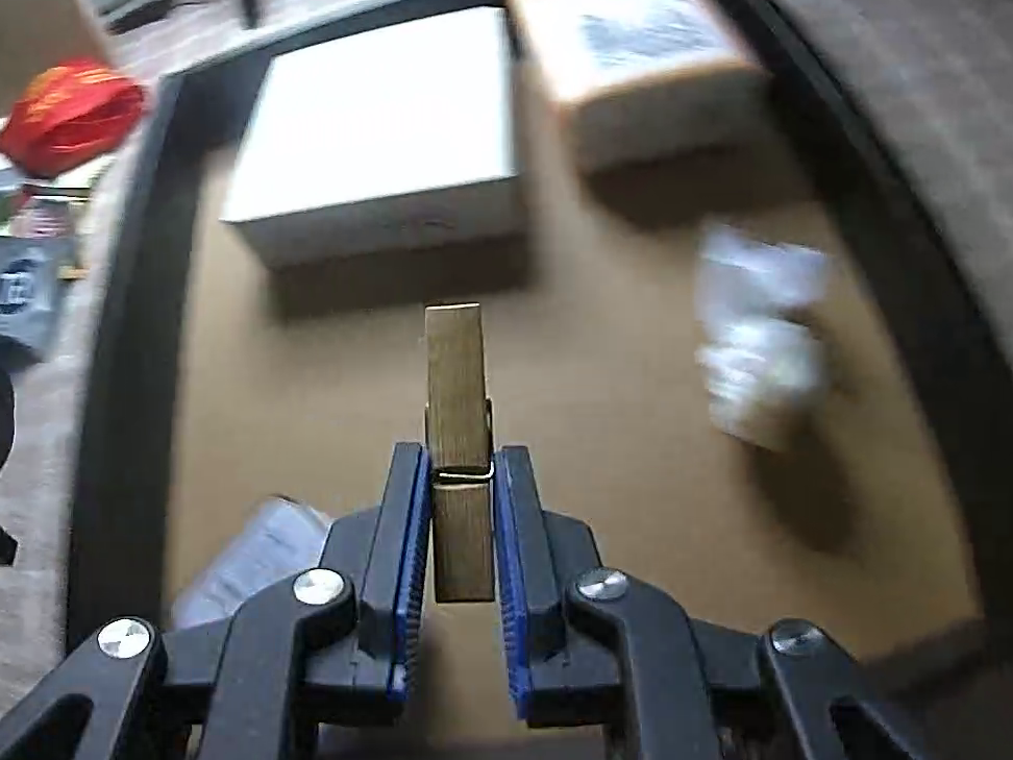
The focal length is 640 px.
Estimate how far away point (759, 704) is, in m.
0.061
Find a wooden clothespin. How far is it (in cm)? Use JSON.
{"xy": [456, 425], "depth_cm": 12.2}
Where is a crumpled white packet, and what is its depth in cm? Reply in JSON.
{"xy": [757, 332], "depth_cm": 19.1}
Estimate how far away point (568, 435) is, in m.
0.217
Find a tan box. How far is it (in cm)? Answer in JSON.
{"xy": [632, 50], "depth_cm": 24.1}
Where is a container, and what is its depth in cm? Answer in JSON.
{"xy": [116, 332], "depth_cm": 24.1}
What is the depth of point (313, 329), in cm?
26.6
